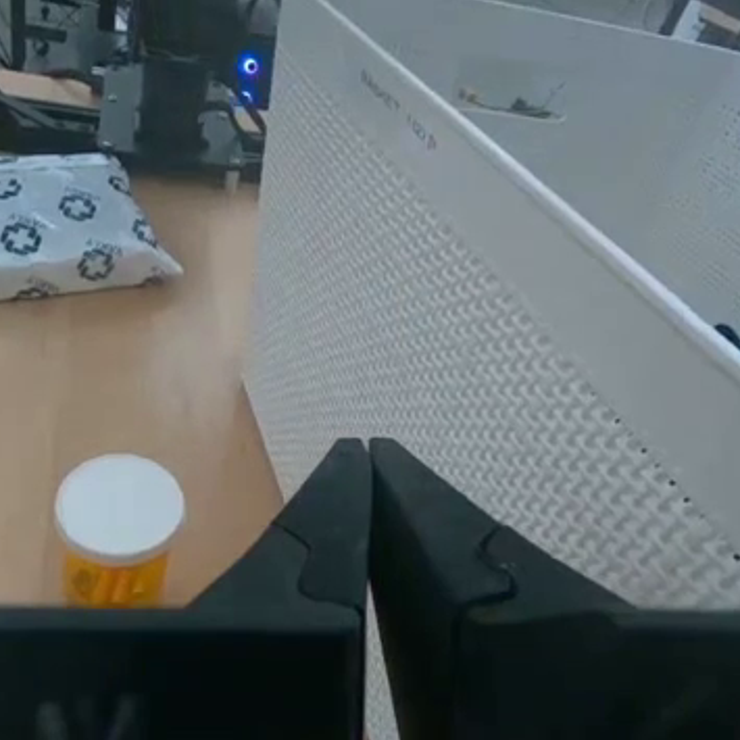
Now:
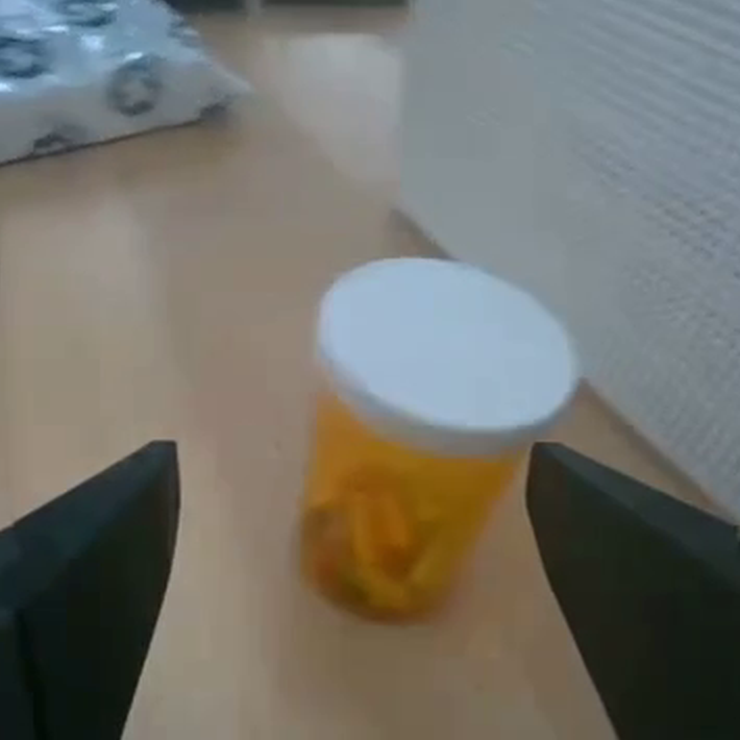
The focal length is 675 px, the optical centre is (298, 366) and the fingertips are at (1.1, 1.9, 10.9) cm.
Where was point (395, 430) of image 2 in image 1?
[87, 556]
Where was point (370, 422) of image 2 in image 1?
[77, 552]
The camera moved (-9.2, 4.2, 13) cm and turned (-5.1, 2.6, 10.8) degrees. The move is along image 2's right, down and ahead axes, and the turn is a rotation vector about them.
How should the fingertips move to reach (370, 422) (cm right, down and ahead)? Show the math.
Match in image 1: (77, 552)
Lens distortion: small
Without the rotation = (77, 552) rotated by (5.1, -2.6, -10.8) degrees = (81, 532)
Shift in x = 81 - 370 = -289 px
Pixels from centre = 81 - 298 = -217 px
Depth = (focal length * move right - pixels from centre * move ahead) / shift = (675 * (-9.2) - (-217) * 13) / (-289) = (-6210 - (-2821)) / (-289) = -3389 / (-289) = 11.7 cm
Right of the camera = (x - centre x) * depth / focal length = (370 - 298) * 11.7 / 675 = 1.2 cm
Down from the camera = (y - centre y) * depth / focal length = (422 - 366) * 11.7 / 675 = 1.0 cm
Offset = (right, down, depth) - fingertips = (1.2, 1.0, 11.7) - (1.1, 1.9, 10.9) = (0.1, -0.9, 0.8) cm
If I closed now, would that point be between the fingertips? maybe
